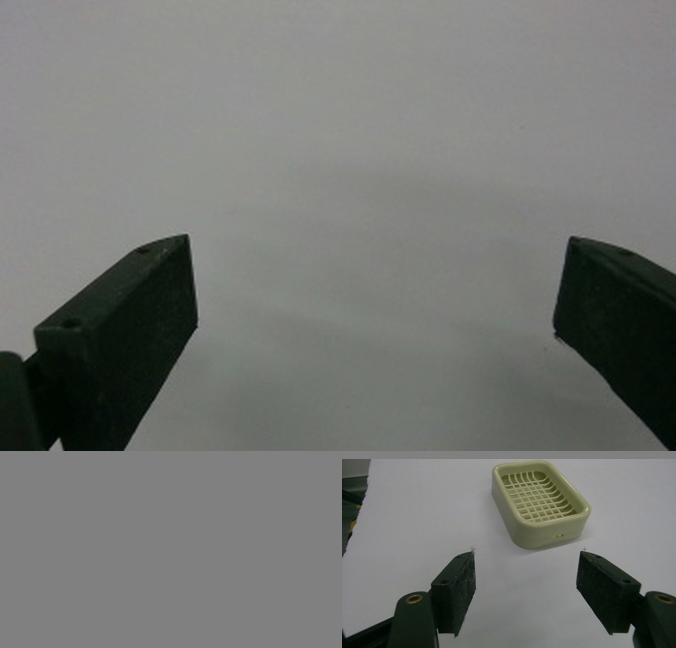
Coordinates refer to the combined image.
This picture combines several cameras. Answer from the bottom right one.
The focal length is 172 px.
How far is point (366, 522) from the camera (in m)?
0.20
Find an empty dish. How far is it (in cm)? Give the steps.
Pixel: (539, 502)
Opposite edges: (502, 517), (572, 486)
Size in the image = sqrt((572 - 502)^2 + (517 - 486)^2) = 77 px
Real size: about 9.0 cm
Depth = focal length * real size / size in the image = 172 * 9.0 / 77 = 20.1 cm
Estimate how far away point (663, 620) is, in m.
0.05
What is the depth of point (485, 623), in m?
0.14
